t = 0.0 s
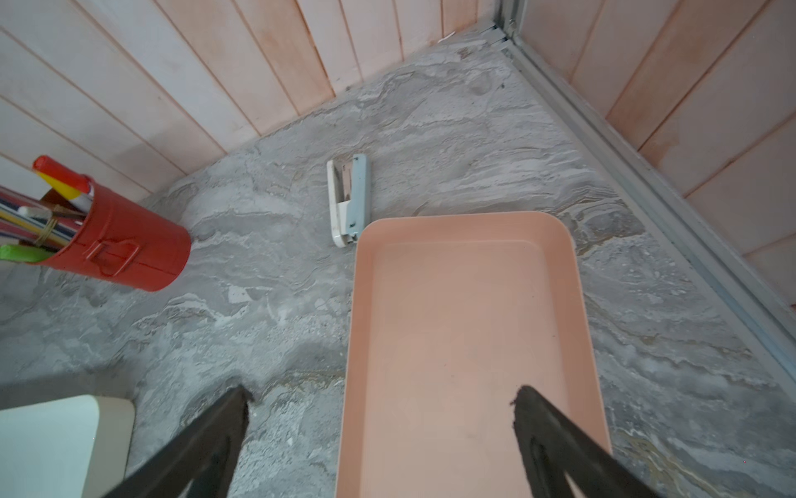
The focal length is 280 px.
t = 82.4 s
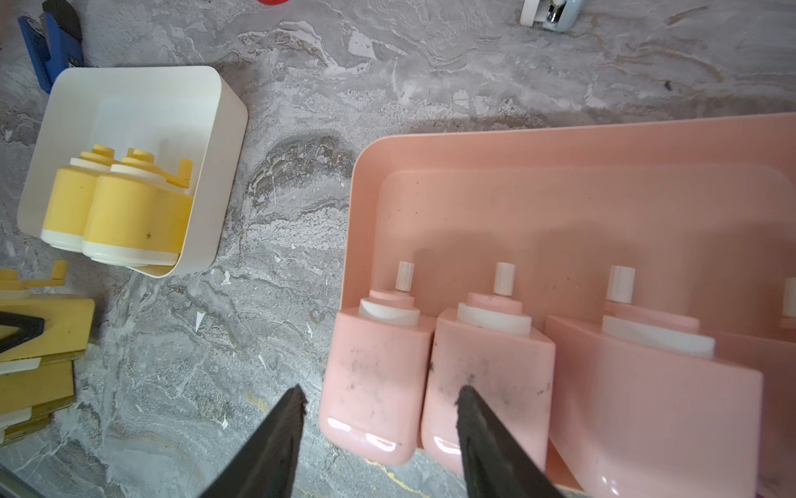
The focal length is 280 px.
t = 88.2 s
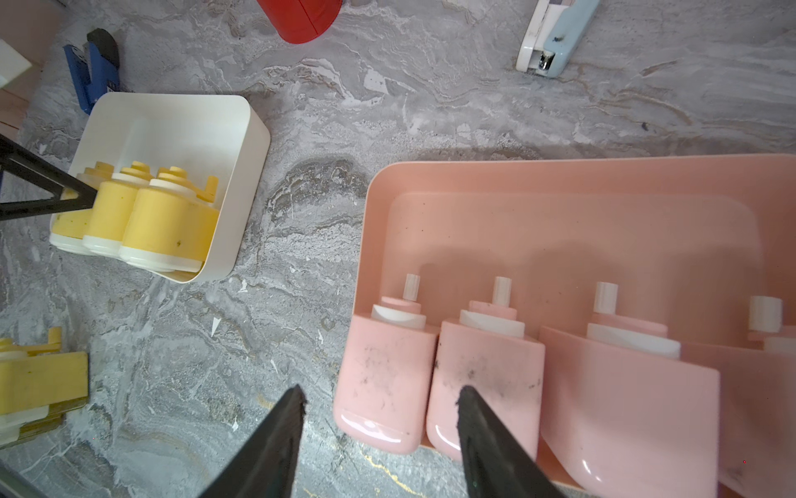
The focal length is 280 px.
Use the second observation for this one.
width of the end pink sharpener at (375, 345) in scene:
0.05 m
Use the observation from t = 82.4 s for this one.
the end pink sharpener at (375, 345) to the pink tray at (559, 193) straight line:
0.16 m
